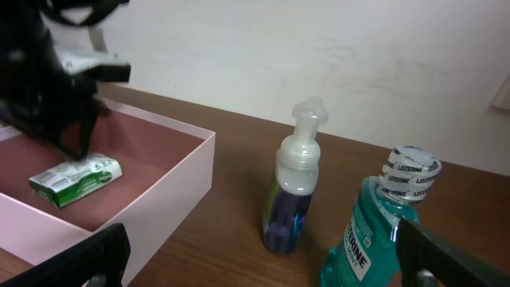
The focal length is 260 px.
If this photo were rotated a full 360 degrees, would the spray bottle at (296,191) end up to the right or left of the packet at (76,179)?
right
Which side of the spray bottle at (296,191) would I tap, left or right as seen in the image, to move it farther from the packet at (76,179)?
left
